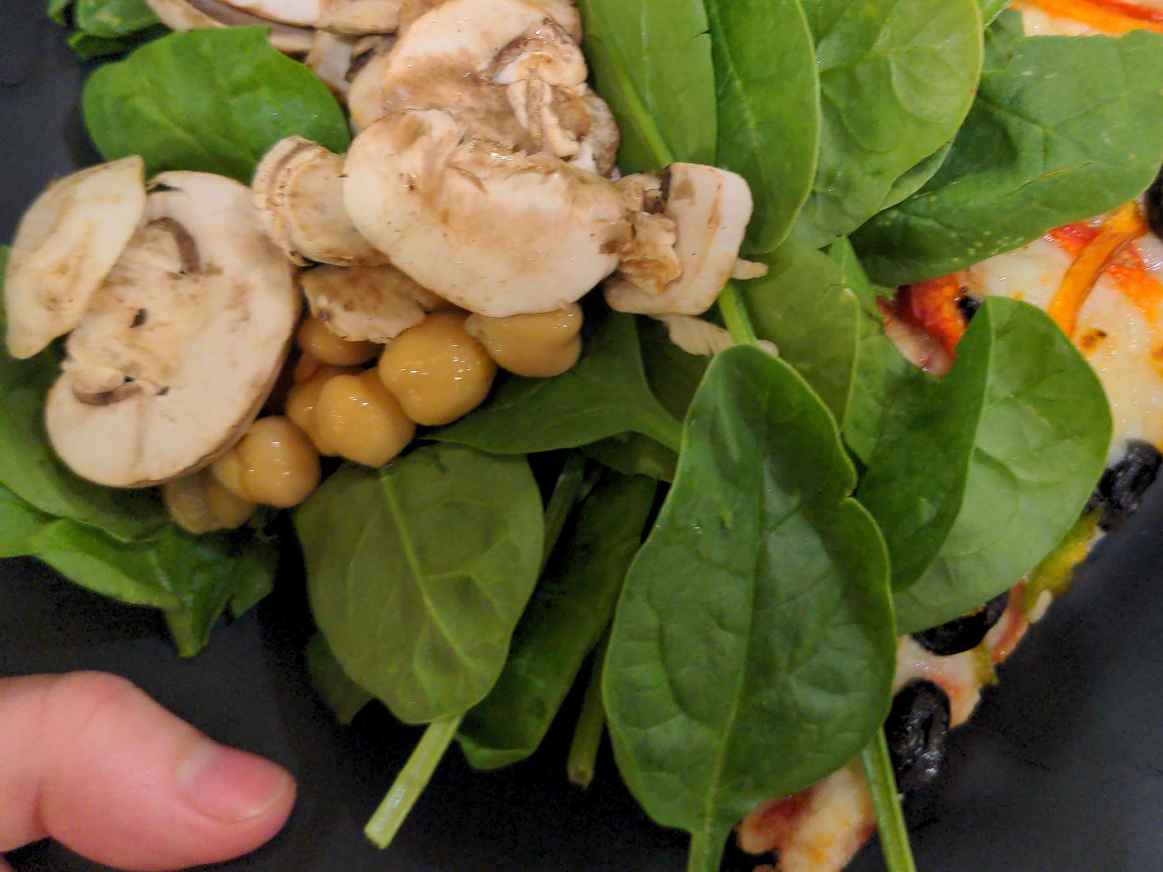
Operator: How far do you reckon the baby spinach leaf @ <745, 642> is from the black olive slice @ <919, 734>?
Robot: 3.9 centimeters
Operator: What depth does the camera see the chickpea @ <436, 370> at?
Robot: 16.9 centimeters
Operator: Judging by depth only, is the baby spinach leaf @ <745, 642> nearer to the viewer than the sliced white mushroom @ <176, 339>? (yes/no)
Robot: yes
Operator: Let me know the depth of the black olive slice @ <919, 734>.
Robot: 17.0 centimeters
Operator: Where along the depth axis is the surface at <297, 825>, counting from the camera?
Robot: 17.1 centimeters
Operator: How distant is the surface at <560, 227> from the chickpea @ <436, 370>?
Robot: 2.5 centimeters
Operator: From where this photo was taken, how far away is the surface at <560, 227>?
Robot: 16.0 centimeters
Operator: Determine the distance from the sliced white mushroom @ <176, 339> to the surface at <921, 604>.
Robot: 9.6 centimeters
